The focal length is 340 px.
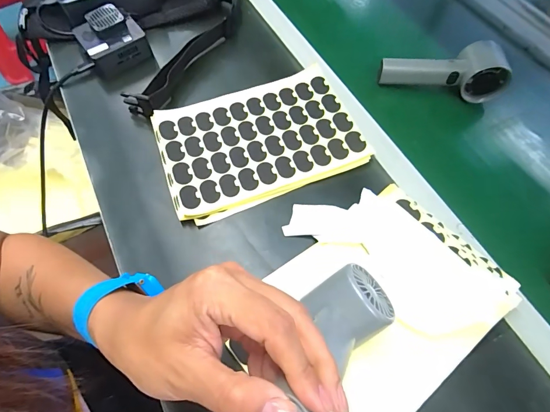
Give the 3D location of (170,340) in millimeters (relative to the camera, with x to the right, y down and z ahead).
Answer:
(-50, 65, 162)

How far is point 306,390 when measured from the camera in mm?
148

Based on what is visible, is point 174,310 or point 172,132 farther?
point 172,132

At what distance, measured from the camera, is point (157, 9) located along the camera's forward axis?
0.54 meters

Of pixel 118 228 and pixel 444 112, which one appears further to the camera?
pixel 444 112

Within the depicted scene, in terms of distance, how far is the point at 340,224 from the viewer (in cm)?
34.2

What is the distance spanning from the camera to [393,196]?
35.7cm

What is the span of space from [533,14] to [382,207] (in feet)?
1.60

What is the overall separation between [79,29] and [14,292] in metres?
0.38

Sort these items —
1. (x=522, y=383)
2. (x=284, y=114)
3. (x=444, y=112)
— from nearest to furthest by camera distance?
(x=522, y=383), (x=284, y=114), (x=444, y=112)

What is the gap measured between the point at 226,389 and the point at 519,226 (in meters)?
0.43

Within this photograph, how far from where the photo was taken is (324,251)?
334 mm

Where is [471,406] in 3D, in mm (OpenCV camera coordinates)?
(166, 170, 285)

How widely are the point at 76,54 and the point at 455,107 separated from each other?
54.1 cm

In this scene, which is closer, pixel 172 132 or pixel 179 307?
pixel 179 307

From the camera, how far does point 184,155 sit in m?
0.39

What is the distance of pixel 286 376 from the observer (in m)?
0.15

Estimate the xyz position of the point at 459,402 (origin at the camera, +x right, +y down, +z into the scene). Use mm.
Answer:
(157, 166, 285)

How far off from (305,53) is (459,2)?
32.1 centimetres

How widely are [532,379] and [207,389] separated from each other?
29.9cm

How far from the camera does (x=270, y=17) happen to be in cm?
52.1

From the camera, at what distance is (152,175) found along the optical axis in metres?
0.39

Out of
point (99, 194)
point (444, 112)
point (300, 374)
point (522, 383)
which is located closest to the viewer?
point (300, 374)
